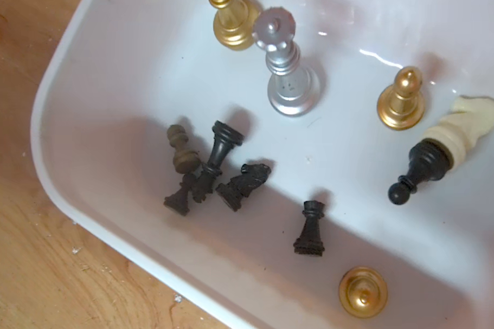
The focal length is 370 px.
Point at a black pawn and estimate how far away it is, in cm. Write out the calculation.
Position in the image: (420, 170)
Opposite edges: (388, 192), (445, 149)
Apparent span = sqrt((445 - 388)^2 + (192 - 149)^2) = 71 px
Actual span: about 3.5 cm
Depth = focal length * actual span / apparent span = 370 * 3.5 / 71 = 18.2 cm
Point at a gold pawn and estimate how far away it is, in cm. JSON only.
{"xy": [401, 99], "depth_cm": 18.6}
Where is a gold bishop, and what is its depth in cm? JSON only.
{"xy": [224, 2], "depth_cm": 20.3}
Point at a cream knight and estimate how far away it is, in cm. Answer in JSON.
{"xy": [466, 128], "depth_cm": 18.7}
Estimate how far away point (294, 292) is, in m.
0.212
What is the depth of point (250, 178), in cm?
21.4
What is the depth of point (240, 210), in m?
0.223
